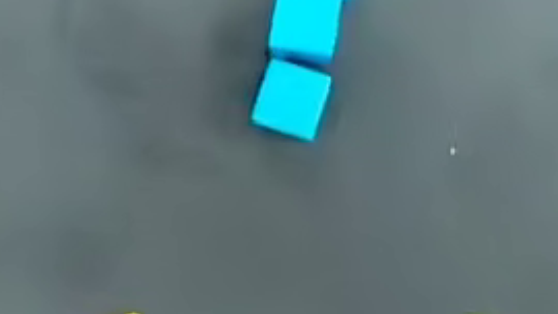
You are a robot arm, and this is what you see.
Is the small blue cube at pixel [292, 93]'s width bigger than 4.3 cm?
no
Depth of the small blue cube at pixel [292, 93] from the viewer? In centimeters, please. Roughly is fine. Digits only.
20
